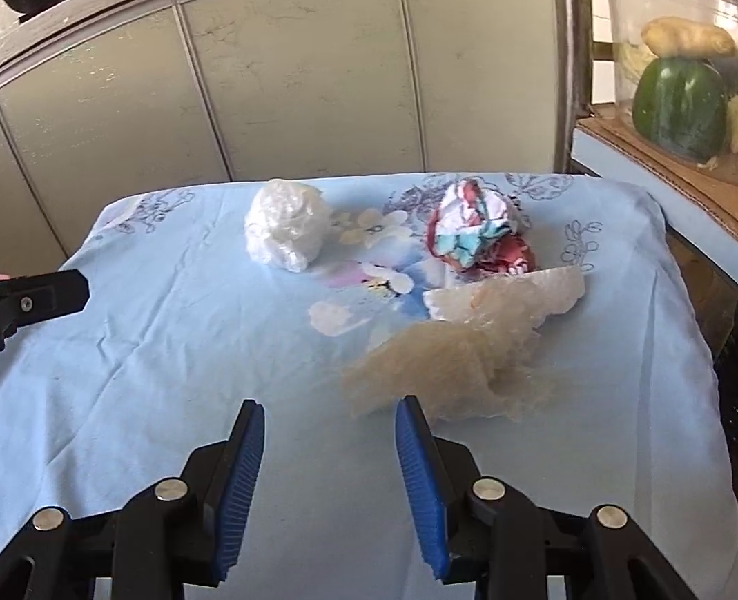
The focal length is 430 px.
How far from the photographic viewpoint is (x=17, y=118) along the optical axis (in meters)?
0.531

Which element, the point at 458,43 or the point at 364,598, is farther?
the point at 458,43

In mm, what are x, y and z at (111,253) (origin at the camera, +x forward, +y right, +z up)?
(344, -240, 44)

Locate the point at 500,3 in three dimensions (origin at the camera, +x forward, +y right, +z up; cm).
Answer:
(69.0, 28.5, 60.5)

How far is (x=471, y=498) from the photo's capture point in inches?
3.01

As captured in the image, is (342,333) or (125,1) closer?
(342,333)

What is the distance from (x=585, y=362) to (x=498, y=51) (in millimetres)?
806

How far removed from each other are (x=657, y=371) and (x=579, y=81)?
30.2 centimetres

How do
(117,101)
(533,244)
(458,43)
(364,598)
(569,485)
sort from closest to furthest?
(364,598) → (569,485) → (533,244) → (117,101) → (458,43)

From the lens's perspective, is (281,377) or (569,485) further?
(281,377)

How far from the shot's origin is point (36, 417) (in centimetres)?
21.2

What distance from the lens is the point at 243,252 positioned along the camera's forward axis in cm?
31.8

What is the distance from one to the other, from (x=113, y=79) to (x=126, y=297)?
53.9 centimetres

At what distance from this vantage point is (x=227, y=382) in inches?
8.91

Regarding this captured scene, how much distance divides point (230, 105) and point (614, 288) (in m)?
0.693

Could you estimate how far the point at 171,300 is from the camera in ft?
0.942

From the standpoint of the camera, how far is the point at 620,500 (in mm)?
145

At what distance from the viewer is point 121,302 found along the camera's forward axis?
294 mm

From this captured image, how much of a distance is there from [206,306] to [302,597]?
0.200 meters

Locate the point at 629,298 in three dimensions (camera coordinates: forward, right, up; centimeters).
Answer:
(22.1, 15.7, 0.1)

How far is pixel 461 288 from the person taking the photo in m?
0.222

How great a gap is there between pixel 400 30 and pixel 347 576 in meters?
0.823

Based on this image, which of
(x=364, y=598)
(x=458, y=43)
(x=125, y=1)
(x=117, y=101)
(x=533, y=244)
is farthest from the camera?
(x=458, y=43)
